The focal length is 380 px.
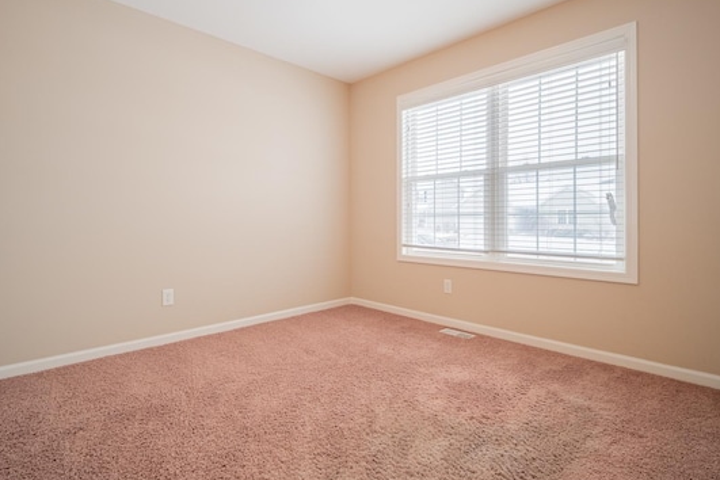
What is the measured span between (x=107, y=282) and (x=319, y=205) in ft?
6.60

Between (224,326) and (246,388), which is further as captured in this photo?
(224,326)

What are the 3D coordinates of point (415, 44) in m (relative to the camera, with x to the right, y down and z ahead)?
(0.50, -1.75, 3.28)

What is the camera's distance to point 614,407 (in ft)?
6.43

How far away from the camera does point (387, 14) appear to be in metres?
2.79

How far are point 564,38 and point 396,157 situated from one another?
5.69ft

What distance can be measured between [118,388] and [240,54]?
275 cm

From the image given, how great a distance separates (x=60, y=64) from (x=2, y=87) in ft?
1.15

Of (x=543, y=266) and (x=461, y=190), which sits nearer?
(x=543, y=266)

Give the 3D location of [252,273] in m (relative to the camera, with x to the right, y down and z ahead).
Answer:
(-0.99, 0.30, 3.53)

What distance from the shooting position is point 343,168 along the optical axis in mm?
4269

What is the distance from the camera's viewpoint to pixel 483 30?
303 centimetres

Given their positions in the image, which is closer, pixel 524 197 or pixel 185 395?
pixel 185 395

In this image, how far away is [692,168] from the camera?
2166 mm

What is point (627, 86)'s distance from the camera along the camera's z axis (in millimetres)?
2356

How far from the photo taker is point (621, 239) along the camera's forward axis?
97.2 inches

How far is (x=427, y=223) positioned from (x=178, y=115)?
2.37 meters

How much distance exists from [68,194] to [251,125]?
151 cm

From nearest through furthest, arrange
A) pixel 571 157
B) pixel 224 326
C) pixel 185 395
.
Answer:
1. pixel 185 395
2. pixel 571 157
3. pixel 224 326

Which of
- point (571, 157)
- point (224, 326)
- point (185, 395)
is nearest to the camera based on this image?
point (185, 395)

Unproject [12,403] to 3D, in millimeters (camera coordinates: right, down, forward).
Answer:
(-1794, 839, 2025)

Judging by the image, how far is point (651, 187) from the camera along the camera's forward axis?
7.58 feet

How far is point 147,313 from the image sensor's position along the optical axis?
2902mm
